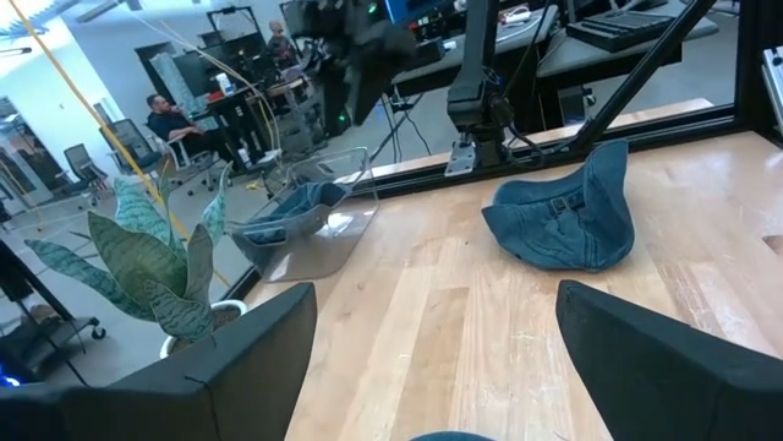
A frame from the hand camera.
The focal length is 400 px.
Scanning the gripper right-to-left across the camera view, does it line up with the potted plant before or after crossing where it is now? After
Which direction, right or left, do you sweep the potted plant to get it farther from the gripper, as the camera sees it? Left
